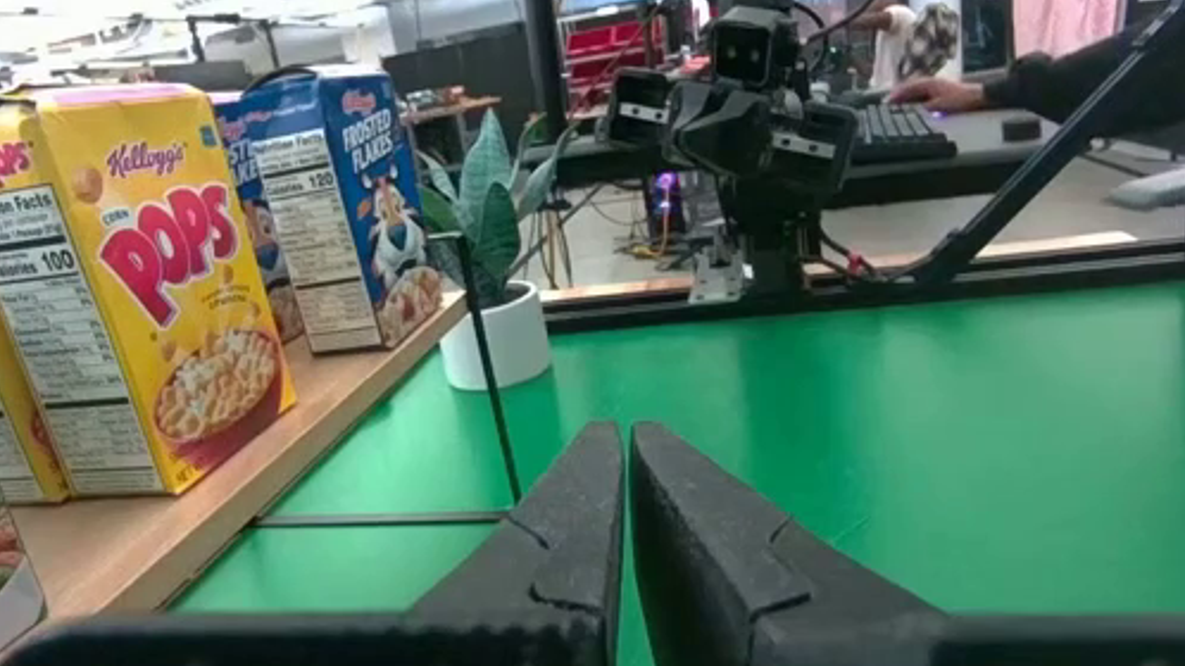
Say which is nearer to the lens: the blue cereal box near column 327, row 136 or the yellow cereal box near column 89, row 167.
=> That's the yellow cereal box.
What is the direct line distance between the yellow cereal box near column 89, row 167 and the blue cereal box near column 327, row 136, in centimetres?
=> Approximately 11.1 cm.
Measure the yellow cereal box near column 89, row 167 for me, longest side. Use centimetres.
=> close to 12.3 cm
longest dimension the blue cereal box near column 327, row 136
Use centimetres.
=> About 12.2 cm, I think.
